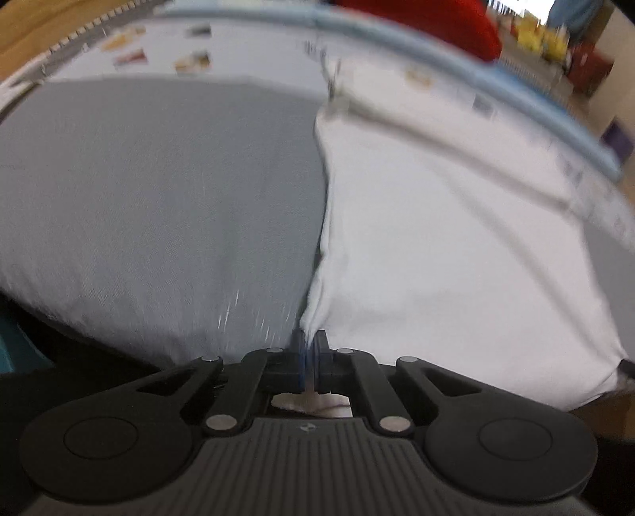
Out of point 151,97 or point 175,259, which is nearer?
point 175,259

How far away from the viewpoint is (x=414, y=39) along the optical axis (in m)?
0.59

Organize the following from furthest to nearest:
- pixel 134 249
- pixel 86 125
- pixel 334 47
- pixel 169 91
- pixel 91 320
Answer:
pixel 334 47 → pixel 169 91 → pixel 86 125 → pixel 134 249 → pixel 91 320

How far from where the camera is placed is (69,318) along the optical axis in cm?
16.3

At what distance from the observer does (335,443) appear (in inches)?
2.16

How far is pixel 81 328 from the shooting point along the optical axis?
163 millimetres

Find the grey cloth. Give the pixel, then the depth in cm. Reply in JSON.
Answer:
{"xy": [159, 190], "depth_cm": 23.3}

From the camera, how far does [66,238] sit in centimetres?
18.9

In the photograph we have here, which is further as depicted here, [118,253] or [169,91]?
[169,91]

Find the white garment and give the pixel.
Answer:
[456,237]

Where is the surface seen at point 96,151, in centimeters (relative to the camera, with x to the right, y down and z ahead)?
(-23.1, -12.3, 23.8)

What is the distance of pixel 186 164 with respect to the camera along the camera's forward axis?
0.25m

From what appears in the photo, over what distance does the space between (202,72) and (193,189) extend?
0.23m

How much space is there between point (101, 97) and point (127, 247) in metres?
0.27

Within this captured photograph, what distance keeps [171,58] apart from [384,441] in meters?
0.51

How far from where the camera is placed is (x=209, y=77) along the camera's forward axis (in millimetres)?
326

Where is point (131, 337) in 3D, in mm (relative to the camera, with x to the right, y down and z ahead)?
(-123, 48, 170)

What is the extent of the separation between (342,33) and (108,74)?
47.5 cm

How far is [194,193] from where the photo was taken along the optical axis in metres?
0.24
